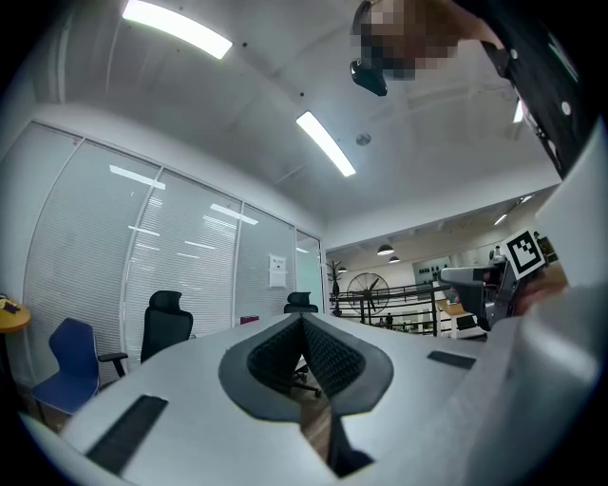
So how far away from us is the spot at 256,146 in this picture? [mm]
The z-distance from the camera to the spot at 256,146 is 2194 mm.
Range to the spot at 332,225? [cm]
The spot at 332,225 is at a depth of 343.7 cm.
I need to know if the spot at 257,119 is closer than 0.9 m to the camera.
no
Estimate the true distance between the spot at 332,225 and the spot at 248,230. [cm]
Measured point to point, the spot at 332,225 and the spot at 248,230 are 217.3 cm apart.
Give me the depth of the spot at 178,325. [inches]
From where the picture was taken, the spot at 178,325 is about 29.8 in away.
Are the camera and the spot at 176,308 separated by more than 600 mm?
yes
